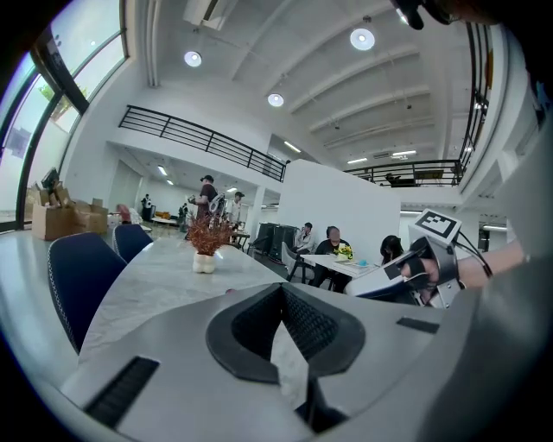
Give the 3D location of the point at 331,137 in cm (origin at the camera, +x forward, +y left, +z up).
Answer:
(568.8, -264.2, 416.6)

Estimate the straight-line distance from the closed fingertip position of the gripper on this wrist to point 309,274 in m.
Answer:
1.633

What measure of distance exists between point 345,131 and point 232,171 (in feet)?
17.718

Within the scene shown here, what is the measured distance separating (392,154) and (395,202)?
17.178 feet

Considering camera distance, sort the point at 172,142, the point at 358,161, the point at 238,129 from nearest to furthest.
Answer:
1. the point at 172,142
2. the point at 238,129
3. the point at 358,161

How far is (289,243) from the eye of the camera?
3.486 m

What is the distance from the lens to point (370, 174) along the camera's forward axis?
4371 millimetres

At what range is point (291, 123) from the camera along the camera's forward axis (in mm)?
5132

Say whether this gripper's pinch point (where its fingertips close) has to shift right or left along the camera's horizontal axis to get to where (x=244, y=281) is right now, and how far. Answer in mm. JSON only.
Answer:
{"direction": "left", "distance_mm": 154}

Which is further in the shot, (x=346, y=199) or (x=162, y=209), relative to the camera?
(x=162, y=209)

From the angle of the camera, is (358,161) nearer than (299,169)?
No

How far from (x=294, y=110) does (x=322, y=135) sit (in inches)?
74.58

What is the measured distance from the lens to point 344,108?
3982mm

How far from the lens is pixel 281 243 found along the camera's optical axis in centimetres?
350.1

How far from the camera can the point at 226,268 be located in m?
0.626

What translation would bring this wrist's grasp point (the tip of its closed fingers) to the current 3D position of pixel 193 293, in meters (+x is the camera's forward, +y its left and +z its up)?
(0.228, 0.277, -0.179)

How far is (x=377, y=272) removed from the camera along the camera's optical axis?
0.140 m

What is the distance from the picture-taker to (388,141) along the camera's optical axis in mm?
4557

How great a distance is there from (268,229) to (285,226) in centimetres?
65.1

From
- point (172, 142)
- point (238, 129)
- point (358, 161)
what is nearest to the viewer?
point (172, 142)

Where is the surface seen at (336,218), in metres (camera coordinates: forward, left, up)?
(3.008, -1.394, 0.037)

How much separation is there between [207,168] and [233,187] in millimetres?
1628

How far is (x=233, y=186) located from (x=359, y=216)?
4.443 m

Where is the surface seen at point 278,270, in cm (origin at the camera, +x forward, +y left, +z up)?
(287.9, 0.1, -115.2)

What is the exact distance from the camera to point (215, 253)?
2.721 ft

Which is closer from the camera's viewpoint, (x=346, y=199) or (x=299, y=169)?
(x=346, y=199)

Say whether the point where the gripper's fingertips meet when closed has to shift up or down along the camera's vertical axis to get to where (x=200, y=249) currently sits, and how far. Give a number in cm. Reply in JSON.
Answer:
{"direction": "down", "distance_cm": 6.8}
